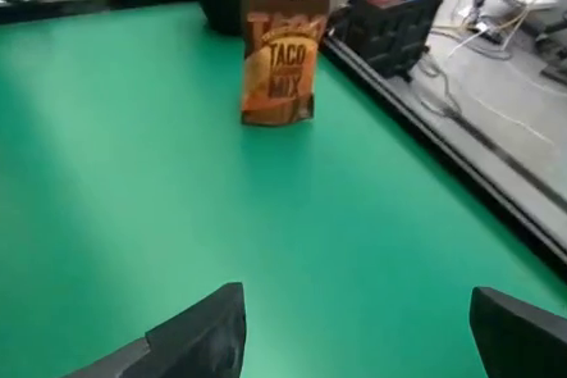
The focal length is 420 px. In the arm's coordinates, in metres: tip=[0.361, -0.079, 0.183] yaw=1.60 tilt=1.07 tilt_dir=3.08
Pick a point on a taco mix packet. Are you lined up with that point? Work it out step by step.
Taco mix packet: pixel (280, 62)
Going straight down, the gripper lands: below the picture
Gap right in the picture ≈ -0.034 m
Gap up in the picture ≈ 0.302 m
Picture right, in the arm's axes = (cos(yaw), sin(yaw)) = (cos(1.60), sin(1.60)) = (-0.029, 1.000)
Picture up, in the arm's axes = (-sin(yaw), cos(yaw)) = (-1.000, -0.029)
Move = gap right × picture right + gap up × picture up = -0.034 × (-0.029, 1.000) + 0.302 × (-1.000, -0.029) = (-0.301, -0.043) m
New position = tip + move = (0.361, -0.079) + (-0.301, -0.043) = (0.060, -0.122) m
Length of the move = √((-0.301)² + (-0.043)²) = 0.304 m
Lined up (within 0.02 m)? 0.304 ≥ 0.02, so no
